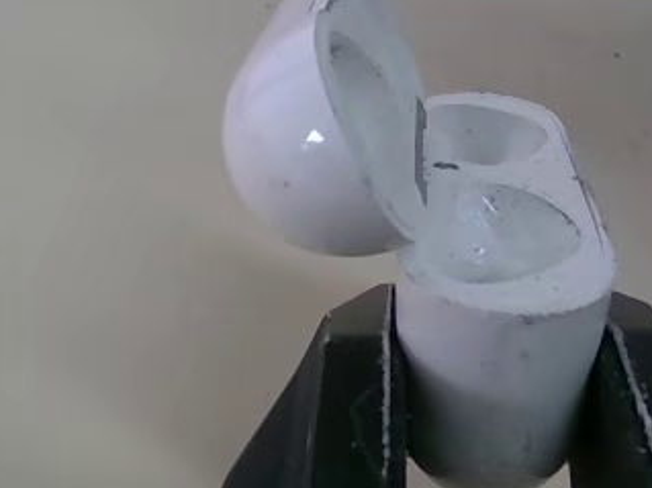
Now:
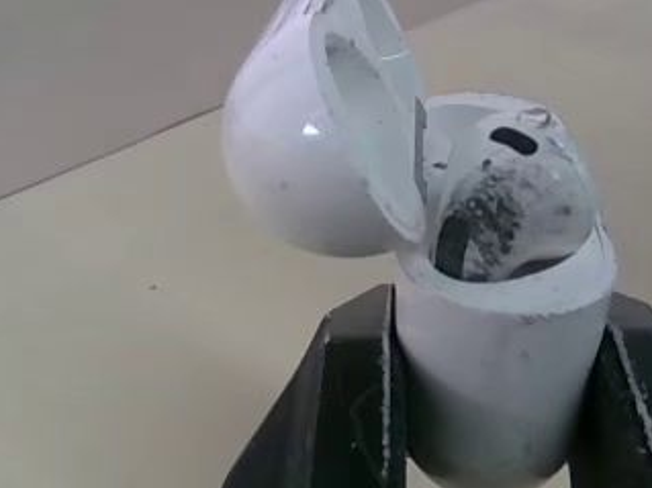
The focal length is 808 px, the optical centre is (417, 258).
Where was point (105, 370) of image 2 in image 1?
out of view
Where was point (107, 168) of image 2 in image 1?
out of view
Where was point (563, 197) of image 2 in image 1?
moved
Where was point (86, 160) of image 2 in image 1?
out of view
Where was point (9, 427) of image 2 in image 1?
out of view
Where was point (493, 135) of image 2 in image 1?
on the gripper
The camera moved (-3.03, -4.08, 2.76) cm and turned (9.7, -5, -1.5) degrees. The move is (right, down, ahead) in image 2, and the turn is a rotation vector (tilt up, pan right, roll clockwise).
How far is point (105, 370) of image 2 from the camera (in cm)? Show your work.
Same point in image 1: out of view, so can't triangulate
Estimated depth ≈ 18.0 cm
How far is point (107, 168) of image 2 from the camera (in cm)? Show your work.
Same point in image 1: out of view, so can't triangulate
Estimated depth ≈ 25.9 cm
